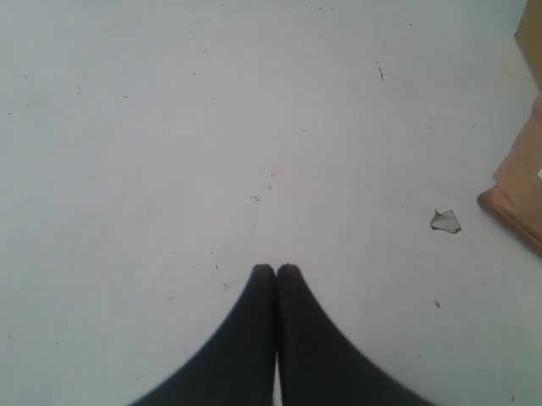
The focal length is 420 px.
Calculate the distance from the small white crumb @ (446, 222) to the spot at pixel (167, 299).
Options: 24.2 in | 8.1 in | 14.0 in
8.1 in
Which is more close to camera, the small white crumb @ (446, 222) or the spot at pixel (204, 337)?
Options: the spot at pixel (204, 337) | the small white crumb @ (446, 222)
the spot at pixel (204, 337)
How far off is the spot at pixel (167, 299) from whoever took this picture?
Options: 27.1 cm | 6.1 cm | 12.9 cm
27.1 cm
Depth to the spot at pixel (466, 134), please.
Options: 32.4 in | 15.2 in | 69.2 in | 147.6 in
15.2 in
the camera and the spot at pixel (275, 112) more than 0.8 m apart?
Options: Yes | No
No
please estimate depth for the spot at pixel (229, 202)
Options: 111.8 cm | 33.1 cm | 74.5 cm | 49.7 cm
33.1 cm
